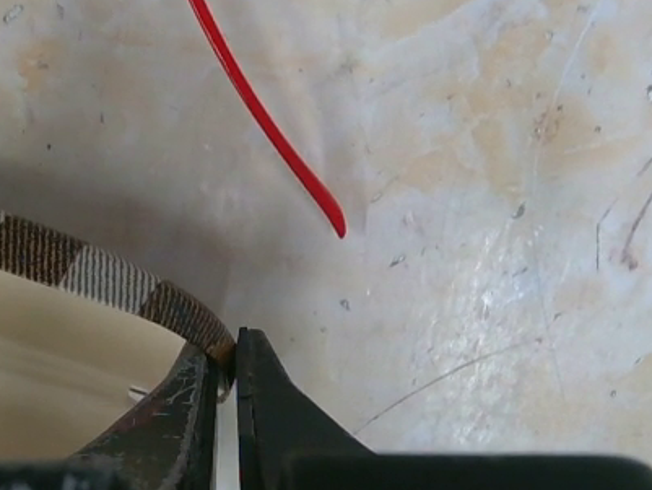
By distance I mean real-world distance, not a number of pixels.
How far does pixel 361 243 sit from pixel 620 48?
0.261 feet

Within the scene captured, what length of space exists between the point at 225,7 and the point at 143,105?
1.30 inches

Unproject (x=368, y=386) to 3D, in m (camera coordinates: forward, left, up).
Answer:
(0.172, -0.011, -0.038)

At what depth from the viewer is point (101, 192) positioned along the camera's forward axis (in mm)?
167

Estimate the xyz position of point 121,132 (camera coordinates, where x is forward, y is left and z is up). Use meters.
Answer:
(0.166, 0.055, 0.030)

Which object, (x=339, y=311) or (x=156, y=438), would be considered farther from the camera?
(x=339, y=311)

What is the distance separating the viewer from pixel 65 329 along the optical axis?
165 mm

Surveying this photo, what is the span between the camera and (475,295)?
0.560ft

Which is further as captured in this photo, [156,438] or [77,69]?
[77,69]

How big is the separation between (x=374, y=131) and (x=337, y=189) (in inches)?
0.70

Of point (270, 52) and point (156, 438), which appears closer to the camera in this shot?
point (156, 438)

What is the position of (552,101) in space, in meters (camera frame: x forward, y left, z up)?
(0.167, -0.056, 0.036)

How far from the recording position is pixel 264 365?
116mm

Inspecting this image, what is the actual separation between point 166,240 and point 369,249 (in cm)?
5.4

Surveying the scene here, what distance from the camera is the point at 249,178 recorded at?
0.549ft

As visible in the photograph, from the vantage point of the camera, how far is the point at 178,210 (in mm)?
168

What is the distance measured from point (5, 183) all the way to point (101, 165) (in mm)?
28

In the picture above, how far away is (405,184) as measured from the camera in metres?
0.168

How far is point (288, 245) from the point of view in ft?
0.554

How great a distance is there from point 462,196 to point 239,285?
0.062m

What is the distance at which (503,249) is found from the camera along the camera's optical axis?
170 mm
